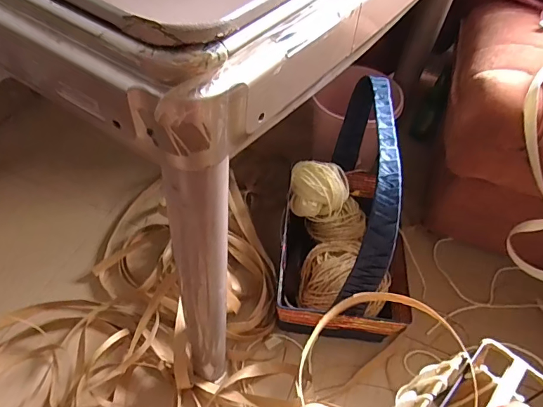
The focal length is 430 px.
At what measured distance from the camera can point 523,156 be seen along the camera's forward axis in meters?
0.778

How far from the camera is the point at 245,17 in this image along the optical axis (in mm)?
313

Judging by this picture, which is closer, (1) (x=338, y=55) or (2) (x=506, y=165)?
(1) (x=338, y=55)

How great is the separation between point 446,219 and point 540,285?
0.277 m

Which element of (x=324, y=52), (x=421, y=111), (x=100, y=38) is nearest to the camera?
(x=100, y=38)

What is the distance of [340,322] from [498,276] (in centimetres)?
50.2

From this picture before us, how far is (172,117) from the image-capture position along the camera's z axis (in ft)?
1.110

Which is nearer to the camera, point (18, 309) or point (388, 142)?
point (388, 142)

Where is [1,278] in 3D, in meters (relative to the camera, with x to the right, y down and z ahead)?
(-0.641, 0.179, 1.013)

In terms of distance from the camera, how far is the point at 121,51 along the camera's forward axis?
313 mm

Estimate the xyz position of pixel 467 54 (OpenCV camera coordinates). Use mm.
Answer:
(456, -347, 998)

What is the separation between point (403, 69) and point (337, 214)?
439 mm

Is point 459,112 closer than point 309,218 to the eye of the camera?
Yes

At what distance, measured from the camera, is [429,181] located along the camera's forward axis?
1.323m

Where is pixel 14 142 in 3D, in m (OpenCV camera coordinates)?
(-0.766, -0.181, 1.273)

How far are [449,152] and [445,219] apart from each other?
286mm

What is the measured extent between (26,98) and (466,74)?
4.090 ft

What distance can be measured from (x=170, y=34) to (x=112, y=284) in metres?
0.840

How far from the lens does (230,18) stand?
30.4cm

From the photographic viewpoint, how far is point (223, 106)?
348 millimetres

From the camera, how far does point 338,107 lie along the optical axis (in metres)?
1.221

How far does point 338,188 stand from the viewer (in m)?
1.025

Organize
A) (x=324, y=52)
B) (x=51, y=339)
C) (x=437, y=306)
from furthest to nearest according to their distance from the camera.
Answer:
(x=437, y=306) → (x=51, y=339) → (x=324, y=52)
